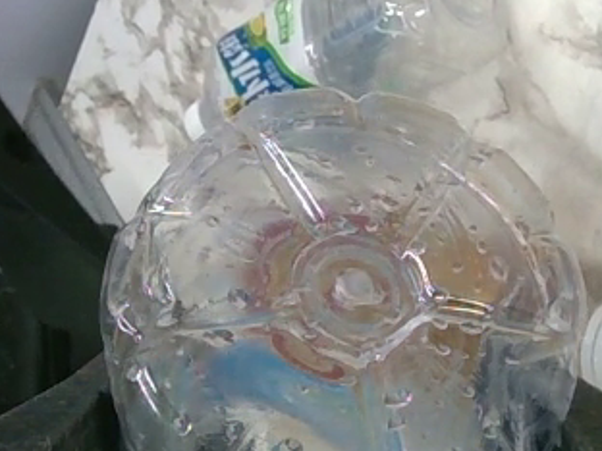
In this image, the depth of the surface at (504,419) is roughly 10.2 centimeters.
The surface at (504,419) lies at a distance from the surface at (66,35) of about 70.5 centimeters.
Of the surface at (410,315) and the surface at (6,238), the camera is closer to the surface at (410,315).
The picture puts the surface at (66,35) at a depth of 74.2 centimeters.
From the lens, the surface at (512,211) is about 11.5 centimeters away.
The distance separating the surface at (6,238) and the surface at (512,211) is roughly 16.0 centimeters.
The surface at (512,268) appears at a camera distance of 10.9 centimeters.
